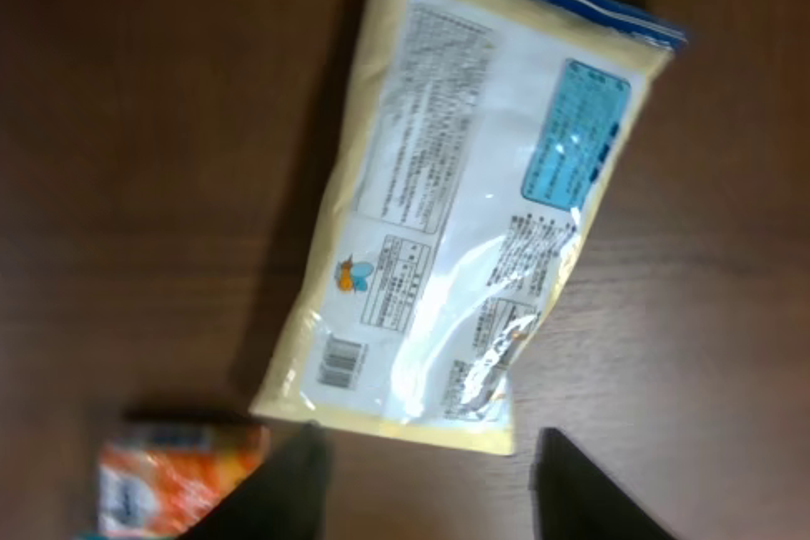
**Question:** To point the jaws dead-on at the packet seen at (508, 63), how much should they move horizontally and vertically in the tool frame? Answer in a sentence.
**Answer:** In the end effector's frame, pointing the fingers straight at the packet seen at (508, 63) calls for a shift of 3.1 centimetres to the right and 5.2 centimetres up.

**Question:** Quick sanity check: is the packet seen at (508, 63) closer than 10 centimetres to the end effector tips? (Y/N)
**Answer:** N

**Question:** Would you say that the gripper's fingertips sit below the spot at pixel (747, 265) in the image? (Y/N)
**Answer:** Y.

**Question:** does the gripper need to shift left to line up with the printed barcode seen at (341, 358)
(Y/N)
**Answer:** Y

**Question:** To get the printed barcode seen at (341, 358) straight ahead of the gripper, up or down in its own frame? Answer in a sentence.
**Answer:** In the tool frame, pointing straight at the printed barcode seen at (341, 358) requires the gripper to move down.

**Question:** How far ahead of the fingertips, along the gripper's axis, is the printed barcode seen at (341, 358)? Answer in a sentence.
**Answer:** To be level with the printed barcode seen at (341, 358), the gripper must still advance 13.2 centimetres.

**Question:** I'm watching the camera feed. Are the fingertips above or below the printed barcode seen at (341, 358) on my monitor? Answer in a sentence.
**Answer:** In the image, the fingertips are below the printed barcode seen at (341, 358).

